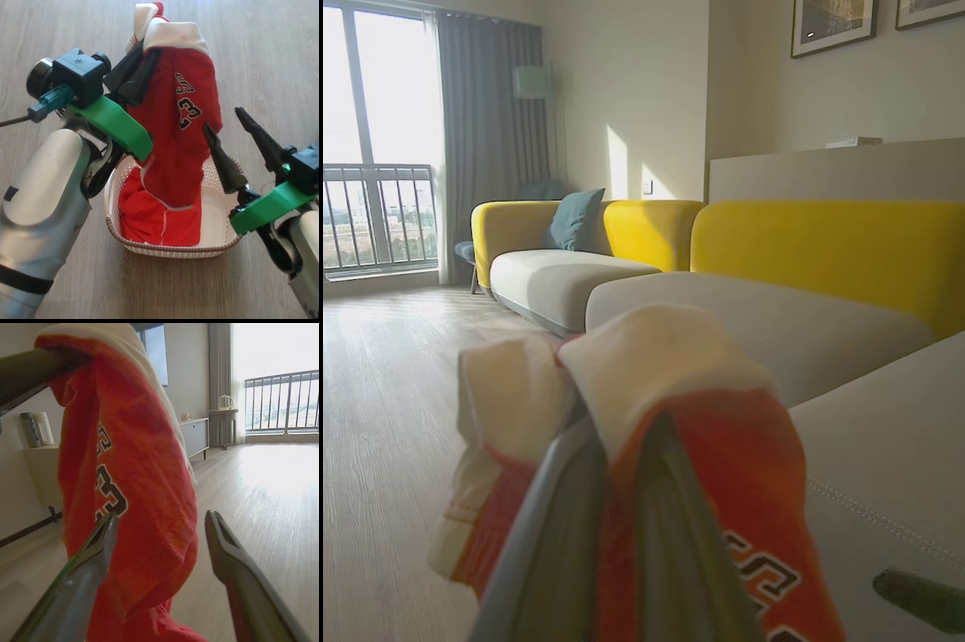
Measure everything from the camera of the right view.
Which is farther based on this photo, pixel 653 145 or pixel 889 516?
pixel 653 145

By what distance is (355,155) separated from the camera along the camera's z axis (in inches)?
117.27

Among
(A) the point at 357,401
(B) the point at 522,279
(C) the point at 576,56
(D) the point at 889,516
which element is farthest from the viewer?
(C) the point at 576,56

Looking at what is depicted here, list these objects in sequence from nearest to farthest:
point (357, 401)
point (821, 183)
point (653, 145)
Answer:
point (357, 401)
point (821, 183)
point (653, 145)

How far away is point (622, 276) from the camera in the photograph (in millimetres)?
1938

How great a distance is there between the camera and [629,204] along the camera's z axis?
2.395 meters

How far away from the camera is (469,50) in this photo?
10.218ft

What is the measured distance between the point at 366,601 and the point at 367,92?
3.381 m

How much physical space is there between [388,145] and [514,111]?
978 millimetres

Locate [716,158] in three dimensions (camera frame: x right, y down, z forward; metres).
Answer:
(0.376, -0.851, 2.273)

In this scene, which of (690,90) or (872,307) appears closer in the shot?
(872,307)

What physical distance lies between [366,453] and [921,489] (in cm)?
133.1

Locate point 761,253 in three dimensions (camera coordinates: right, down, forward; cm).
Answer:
(46.3, -27.3, 174.9)

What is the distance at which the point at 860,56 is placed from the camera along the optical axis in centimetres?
189.1

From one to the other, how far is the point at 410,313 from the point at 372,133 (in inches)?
58.22

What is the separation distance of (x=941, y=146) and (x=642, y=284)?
1.114 meters

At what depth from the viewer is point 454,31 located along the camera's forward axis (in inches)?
119.27

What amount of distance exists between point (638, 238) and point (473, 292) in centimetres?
146.4

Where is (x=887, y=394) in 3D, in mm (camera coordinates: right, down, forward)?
(403, 122, 736)

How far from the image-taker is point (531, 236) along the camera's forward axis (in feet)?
9.211

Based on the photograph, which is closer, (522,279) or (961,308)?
(961,308)

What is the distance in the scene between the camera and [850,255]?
4.782ft

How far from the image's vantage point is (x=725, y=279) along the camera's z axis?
1.681 meters
